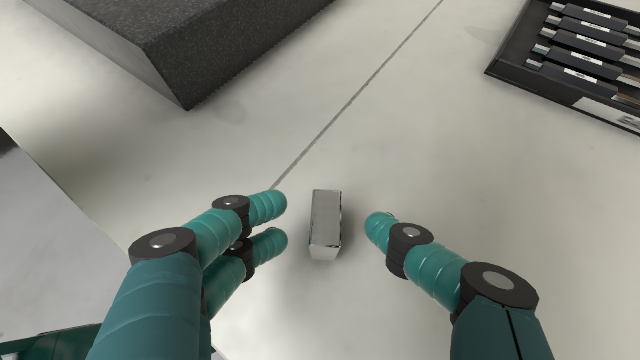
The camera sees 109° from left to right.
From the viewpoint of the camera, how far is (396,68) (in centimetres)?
26.8

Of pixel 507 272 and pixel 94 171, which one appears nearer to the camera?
pixel 507 272

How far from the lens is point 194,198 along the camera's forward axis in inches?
7.55

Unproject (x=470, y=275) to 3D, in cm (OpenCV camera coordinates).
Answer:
(4.9, 3.1, 7.5)

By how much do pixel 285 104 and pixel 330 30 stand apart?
14.1 cm

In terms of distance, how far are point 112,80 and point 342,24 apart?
284 mm

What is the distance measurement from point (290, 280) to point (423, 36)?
0.328 m

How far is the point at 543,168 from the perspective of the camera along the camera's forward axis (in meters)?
0.207

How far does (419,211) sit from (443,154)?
0.065m

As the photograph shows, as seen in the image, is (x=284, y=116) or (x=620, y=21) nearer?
(x=284, y=116)

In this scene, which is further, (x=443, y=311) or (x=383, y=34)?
(x=383, y=34)

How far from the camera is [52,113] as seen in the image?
0.764 feet

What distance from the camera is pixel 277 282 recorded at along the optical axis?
163 millimetres

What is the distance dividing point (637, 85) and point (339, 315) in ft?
1.253

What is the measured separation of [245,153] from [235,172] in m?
0.021

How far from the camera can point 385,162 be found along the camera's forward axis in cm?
20.9

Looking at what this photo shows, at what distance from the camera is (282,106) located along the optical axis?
239 millimetres

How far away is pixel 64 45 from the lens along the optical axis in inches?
11.13

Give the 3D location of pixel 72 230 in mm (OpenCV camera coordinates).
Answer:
(-1146, 234, 1060)

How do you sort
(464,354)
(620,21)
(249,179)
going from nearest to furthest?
(464,354) → (249,179) → (620,21)

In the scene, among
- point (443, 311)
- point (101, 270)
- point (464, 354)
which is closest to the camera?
point (464, 354)

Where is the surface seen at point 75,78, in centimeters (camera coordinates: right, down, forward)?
(-27.4, -11.4, 25.6)

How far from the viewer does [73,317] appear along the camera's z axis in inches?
35.59
